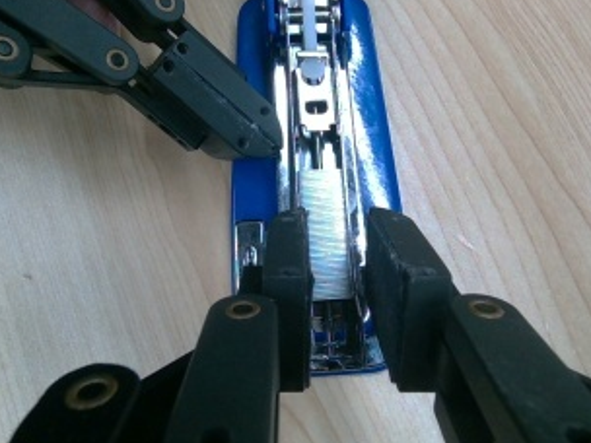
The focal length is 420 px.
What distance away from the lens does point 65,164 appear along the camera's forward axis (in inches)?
5.97

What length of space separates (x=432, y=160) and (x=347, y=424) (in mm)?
97

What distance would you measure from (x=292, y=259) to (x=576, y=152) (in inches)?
5.42

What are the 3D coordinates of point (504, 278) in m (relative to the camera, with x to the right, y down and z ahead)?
(0.074, 0.020, 0.147)

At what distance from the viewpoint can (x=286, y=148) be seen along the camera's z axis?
0.417ft

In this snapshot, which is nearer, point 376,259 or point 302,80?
point 376,259

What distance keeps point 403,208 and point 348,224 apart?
2.33 inches

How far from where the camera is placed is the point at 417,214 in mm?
150

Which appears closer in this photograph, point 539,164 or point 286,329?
point 286,329

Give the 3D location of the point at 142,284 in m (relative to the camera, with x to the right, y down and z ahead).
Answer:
(-0.052, 0.021, 0.145)

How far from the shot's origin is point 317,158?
0.392ft

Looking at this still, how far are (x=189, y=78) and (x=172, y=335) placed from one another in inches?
3.25

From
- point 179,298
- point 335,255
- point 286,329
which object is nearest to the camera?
point 286,329

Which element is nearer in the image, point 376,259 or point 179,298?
point 376,259

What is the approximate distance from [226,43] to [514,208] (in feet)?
0.404

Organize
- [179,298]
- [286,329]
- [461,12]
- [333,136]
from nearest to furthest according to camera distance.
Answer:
[286,329] < [333,136] < [179,298] < [461,12]

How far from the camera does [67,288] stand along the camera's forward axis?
5.67 inches

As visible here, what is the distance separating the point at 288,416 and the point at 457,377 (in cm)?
8.8

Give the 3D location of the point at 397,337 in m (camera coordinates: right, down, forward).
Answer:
(0.018, 0.020, 0.073)

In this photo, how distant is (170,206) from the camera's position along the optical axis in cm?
14.9

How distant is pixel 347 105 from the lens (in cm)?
12.5

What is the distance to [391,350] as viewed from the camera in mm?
76

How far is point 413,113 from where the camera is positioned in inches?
6.18
